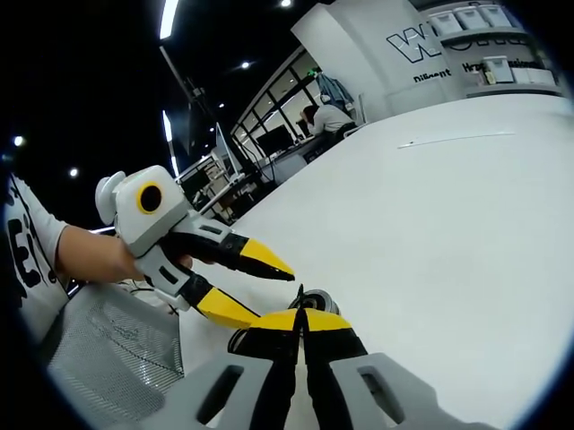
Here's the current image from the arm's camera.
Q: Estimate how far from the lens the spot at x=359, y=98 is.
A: 166.3 cm
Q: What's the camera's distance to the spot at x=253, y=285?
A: 24.2 cm
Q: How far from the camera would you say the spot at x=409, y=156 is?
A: 30.6 cm
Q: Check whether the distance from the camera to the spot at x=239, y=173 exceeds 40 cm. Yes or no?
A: yes
